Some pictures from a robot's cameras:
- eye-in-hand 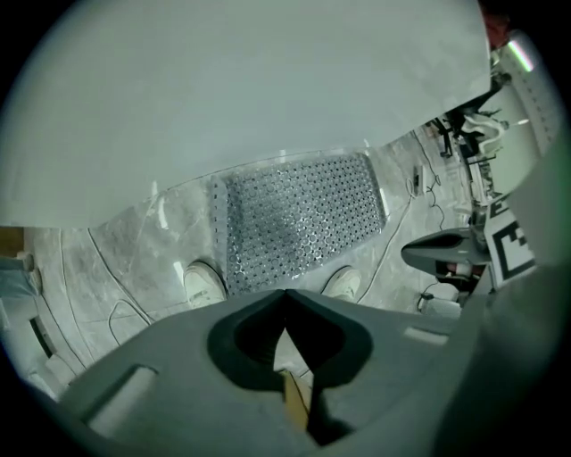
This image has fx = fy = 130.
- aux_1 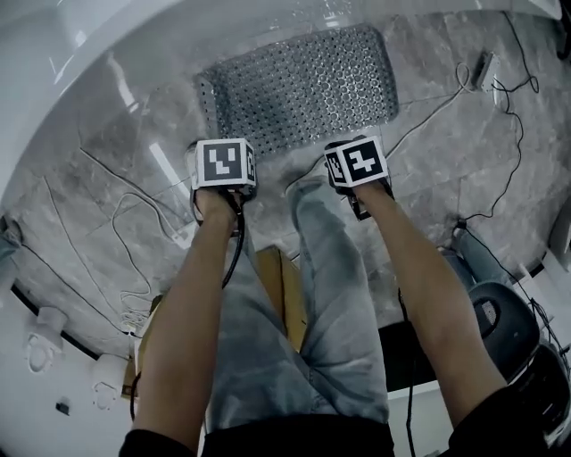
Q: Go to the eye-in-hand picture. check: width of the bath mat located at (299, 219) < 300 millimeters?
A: No.
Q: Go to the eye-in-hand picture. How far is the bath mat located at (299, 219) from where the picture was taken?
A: 430 millimeters.
